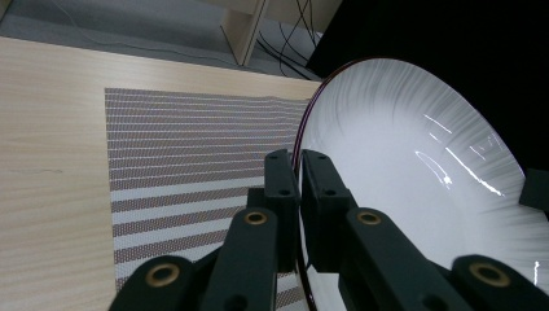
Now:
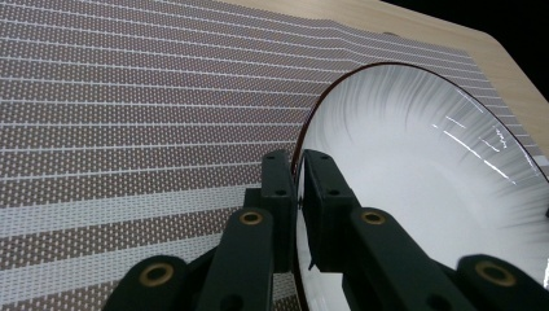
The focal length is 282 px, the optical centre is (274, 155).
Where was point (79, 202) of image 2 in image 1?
[159, 189]
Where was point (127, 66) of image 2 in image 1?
[167, 132]
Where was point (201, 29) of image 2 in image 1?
[200, 110]
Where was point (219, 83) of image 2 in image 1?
[212, 136]
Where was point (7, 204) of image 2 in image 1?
[132, 189]
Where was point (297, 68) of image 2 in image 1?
[253, 125]
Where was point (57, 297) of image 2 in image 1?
[158, 222]
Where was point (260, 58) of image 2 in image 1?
[233, 122]
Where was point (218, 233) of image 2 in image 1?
[220, 201]
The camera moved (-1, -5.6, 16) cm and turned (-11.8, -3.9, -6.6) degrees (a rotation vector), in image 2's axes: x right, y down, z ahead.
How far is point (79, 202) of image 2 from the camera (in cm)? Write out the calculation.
In image 1: (159, 189)
Lens distortion: small
Corrected for the turn = (159, 189) rotated by (11.8, 3.9, 6.6) degrees = (181, 119)
Parallax in x = 181 − 79 = 102 px
Pixels from centre = 181 − 274 = -93 px
Depth = (focal length × move right − pixels from centre × move ahead) / parallax = (282 × (-1) − (-93) × 16) / 102 = (-282 − (-1488)) / 102 = 1206 / 102 = 11.8 cm
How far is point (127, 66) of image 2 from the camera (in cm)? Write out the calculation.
In image 1: (167, 132)
Lens distortion: small
Corrected for the turn = (167, 132) rotated by (11.8, 3.9, 6.6) degrees = (191, 61)
Parallax in x = 191 − 127 = 64 px
Pixels from centre = 191 − 274 = -83 px
Depth = (focal length × move right − pixels from centre × move ahead) / parallax = (282 × (-1) − (-83) × 16) / 64 = (-282 − (-1328)) / 64 = 1046 / 64 = 16.3 cm
